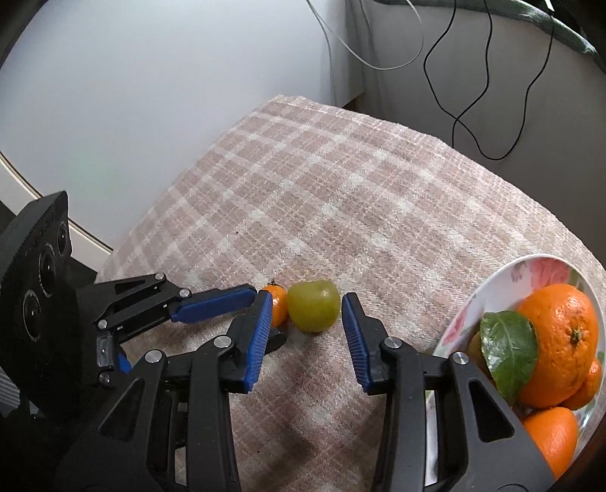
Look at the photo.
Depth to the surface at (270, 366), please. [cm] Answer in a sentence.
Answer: In this image, the depth of the surface at (270, 366) is roughly 13.7 centimeters.
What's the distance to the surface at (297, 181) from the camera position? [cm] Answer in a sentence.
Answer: The camera is separated from the surface at (297, 181) by 20.7 centimeters.
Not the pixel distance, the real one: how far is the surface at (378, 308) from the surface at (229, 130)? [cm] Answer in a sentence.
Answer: From the surface at (378, 308) to the surface at (229, 130) it is 28.8 centimeters.
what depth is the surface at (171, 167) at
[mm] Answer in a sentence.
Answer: In camera coordinates, the surface at (171, 167) has a depth of 278 millimeters.
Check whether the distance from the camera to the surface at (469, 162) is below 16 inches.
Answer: Yes
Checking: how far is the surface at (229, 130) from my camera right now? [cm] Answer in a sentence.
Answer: The depth of the surface at (229, 130) is 28.8 centimeters.
